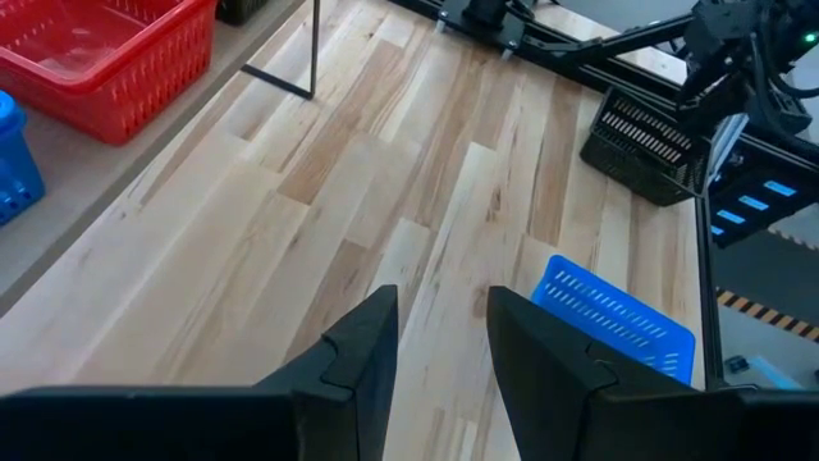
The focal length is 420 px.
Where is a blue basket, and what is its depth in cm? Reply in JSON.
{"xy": [572, 293], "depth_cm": 41.1}
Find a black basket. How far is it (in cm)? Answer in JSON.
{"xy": [635, 138], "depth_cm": 58.0}
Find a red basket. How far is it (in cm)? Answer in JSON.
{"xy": [149, 45], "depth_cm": 21.4}
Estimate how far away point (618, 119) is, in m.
0.574
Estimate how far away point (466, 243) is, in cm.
45.2
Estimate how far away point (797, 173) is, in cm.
65.5
